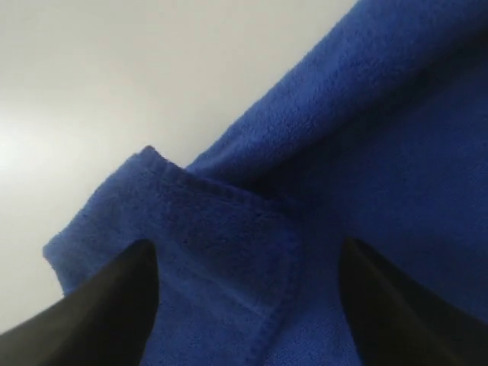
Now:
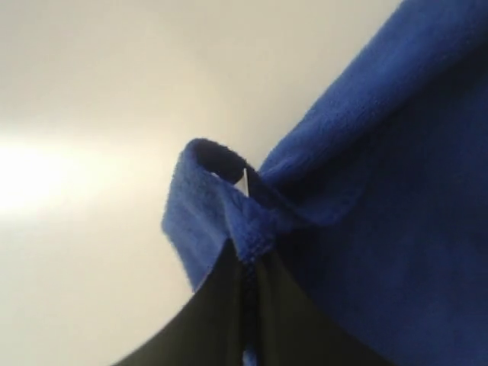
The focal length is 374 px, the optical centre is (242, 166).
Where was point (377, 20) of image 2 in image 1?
[294, 51]
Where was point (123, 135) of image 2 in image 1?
[16, 133]
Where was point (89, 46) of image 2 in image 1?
out of view
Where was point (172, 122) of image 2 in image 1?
[74, 126]
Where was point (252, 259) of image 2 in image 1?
on the gripper
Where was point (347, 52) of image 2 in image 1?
[263, 79]
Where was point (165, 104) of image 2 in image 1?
[68, 105]
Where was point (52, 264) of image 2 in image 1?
out of view
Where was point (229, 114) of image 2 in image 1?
[138, 126]
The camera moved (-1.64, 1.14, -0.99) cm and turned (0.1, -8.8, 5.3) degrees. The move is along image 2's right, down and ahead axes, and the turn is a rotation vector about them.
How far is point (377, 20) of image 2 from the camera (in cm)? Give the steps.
Same point in image 1: (294, 51)
Lens distortion: small
Corrected for the turn = (294, 51) rotated by (-0.1, 8.8, -5.3) degrees = (343, 41)
Shift in x = 343 - 377 = -34 px
Pixels from centre = 343 - 242 = 101 px
Depth = (focal length * move right - pixels from centre * move ahead) / shift = (374 * (-1.64) - 101 * (-0.99)) / (-34) = (-613.36 - (-99.99)) / (-34) = -513.37 / (-34) = 15.1 cm
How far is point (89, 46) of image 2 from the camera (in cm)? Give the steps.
Same point in image 1: out of view, so can't triangulate
Depth: about 23.7 cm
